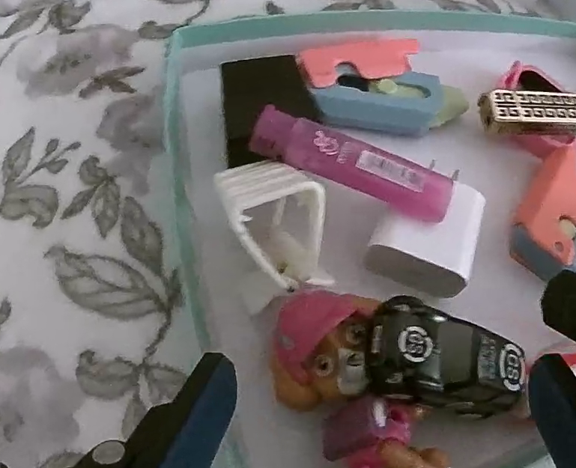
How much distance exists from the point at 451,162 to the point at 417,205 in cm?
6.6

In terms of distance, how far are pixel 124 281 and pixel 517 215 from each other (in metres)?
0.178

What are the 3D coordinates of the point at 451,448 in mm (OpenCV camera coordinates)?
(61, 85, 158)

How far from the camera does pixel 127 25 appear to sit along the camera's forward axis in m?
0.252

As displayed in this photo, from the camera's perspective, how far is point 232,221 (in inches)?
5.47

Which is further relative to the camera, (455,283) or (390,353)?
(455,283)

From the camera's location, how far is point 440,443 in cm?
15.9

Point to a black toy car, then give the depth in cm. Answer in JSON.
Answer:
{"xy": [442, 361], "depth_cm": 13.5}

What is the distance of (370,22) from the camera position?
0.232 metres

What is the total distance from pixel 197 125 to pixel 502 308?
167 mm

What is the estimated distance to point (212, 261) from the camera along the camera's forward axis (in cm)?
19.0

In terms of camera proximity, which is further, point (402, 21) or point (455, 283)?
point (402, 21)

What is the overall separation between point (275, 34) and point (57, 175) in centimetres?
13.2

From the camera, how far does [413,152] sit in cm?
21.8

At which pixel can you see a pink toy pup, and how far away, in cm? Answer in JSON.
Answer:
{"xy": [322, 361], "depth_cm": 14.5}

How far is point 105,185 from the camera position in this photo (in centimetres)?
20.6

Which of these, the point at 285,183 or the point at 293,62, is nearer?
the point at 285,183

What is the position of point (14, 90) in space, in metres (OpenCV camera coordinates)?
(-0.166, -0.083, 0.229)

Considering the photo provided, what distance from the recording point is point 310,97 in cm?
19.7
